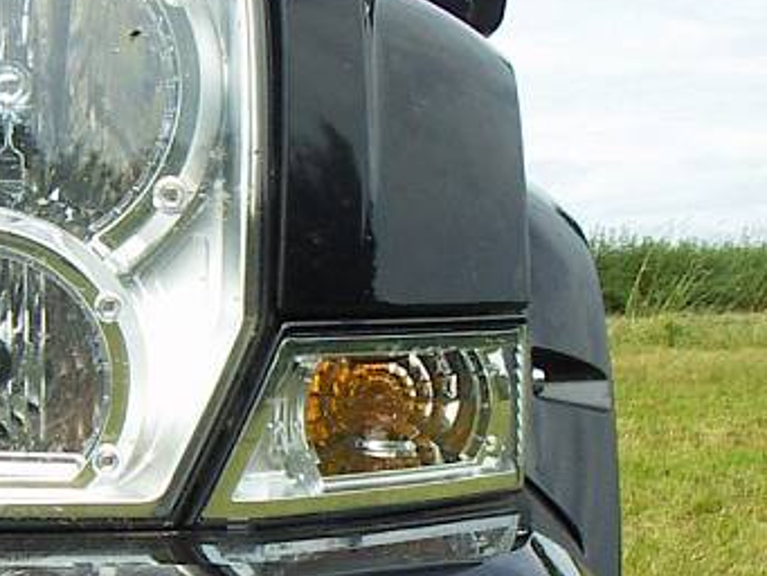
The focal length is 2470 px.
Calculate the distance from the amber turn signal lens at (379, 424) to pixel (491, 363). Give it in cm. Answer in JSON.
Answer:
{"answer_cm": 6.5}
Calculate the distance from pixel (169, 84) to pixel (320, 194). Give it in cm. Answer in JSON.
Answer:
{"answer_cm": 8.3}
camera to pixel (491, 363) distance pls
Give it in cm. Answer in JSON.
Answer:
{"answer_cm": 113.7}
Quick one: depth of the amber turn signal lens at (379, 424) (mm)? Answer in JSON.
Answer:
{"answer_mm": 1116}
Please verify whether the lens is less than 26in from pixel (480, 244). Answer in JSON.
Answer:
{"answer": false}
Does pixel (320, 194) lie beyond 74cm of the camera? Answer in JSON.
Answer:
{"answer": true}
